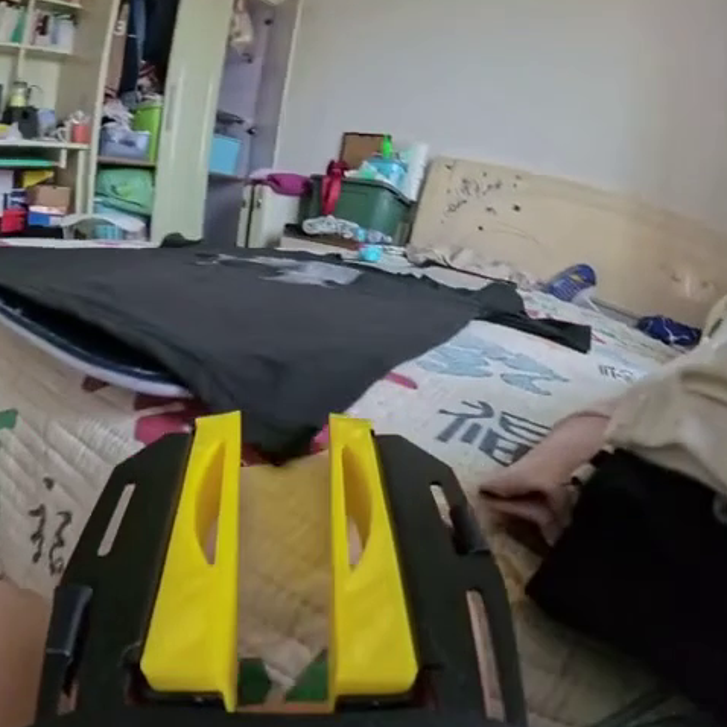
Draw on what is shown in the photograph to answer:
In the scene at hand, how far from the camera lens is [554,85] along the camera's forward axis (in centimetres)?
361.9

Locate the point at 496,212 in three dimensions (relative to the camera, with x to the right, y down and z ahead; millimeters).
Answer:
(1315, -1474, 4065)

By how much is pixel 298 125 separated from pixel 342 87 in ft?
2.372

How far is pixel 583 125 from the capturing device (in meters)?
3.591

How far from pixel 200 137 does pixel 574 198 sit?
13.287 feet

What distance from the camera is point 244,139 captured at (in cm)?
530.3

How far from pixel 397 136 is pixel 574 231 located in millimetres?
2062

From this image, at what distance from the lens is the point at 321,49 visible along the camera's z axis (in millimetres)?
4580

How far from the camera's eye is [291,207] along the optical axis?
4.546m

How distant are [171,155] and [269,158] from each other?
51.28 inches

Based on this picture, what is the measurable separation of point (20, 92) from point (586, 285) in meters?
5.897

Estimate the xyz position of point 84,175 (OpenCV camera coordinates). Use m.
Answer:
(-2.692, -2.028, 3.577)

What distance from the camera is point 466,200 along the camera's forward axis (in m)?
4.185

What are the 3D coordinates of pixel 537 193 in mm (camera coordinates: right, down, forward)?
(1686, -1626, 3887)

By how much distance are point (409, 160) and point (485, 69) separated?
4.241ft

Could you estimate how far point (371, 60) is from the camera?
14.333 ft

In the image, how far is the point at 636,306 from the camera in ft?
11.674

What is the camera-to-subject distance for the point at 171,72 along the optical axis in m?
3.905
